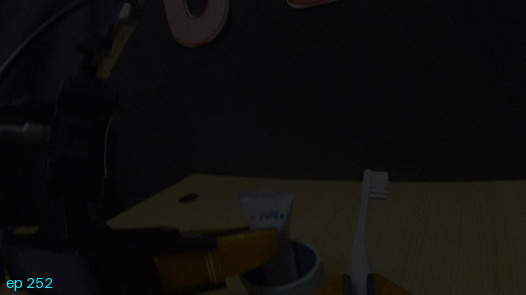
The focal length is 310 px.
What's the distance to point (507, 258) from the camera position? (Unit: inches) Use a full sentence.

From the viewpoint of this photo, point (507, 258) is 9.2 inches away.

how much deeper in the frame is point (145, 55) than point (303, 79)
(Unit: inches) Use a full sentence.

The difference in camera distance, point (145, 55) minus point (303, 79), is 11.0 inches.

